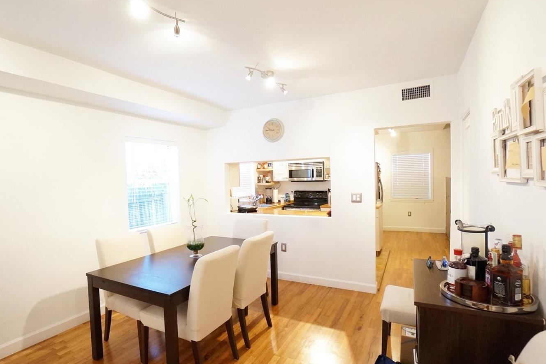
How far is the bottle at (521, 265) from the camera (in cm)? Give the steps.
Opposite edges: (514, 234), (528, 303)
True span: about 31.4 cm
Span in the image = sqrt((528 - 514)^2 + (303 - 234)^2) = 70 px
Focal length: about 270 px
Depth = focal length * true span / span in the image = 270 * 31.4 / 70 = 121.1 cm
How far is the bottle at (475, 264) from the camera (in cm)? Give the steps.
Opposite edges: (477, 246), (473, 278)
True span: about 15.7 cm
Span in the image = sqrt((477 - 473)^2 + (278 - 246)^2) = 32 px
Depth = focal length * true span / span in the image = 270 * 15.7 / 32 = 132.5 cm
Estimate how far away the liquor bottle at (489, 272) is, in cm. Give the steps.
Opposite edges: (490, 251), (487, 284)
True span: about 14.6 cm
Span in the image = sqrt((490 - 487)^2 + (284 - 251)^2) = 33 px
Depth = focal length * true span / span in the image = 270 * 14.6 / 33 = 119.5 cm
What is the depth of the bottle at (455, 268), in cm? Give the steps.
Opposite edges: (454, 248), (454, 284)
True span: about 17.6 cm
Span in the image = 284 - 248 = 36 px
Depth = focal length * true span / span in the image = 270 * 17.6 / 36 = 132.0 cm
